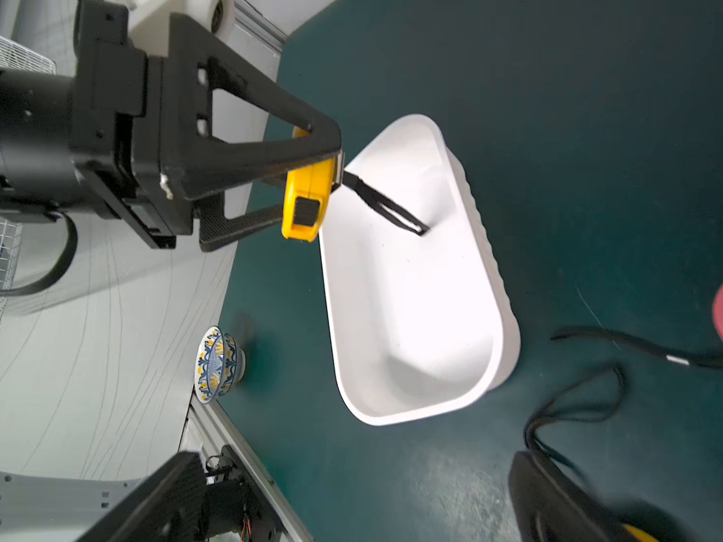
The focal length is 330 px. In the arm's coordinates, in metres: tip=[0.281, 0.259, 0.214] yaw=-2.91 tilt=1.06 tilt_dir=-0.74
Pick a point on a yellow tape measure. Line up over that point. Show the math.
Yellow tape measure: pixel (305, 198)
Going straight down, the gripper lands at: (563, 442)
Error right in the image ≈ -0.047 m
Error up in the image ≈ 0.115 m
Image right, in the arm's axes = (cos(yaw), sin(yaw)) = (cos(-2.91), sin(-2.91)) = (-0.973, -0.230)
Image up, in the arm's axes = (-sin(yaw), cos(yaw)) = (0.230, -0.973)
Move = error right × image right + error up × image up = -0.047 × (-0.973, -0.230) + 0.115 × (0.230, -0.973) = (0.072, -0.101) m
Goal = tip + move = (0.281, 0.259) + (0.072, -0.101) = (0.353, 0.158) m
Distance to move = √(0.072² + (-0.101)²) = 0.124 m
Lined up before moving (within 0.02 m)? 0.124 ≥ 0.02, so no
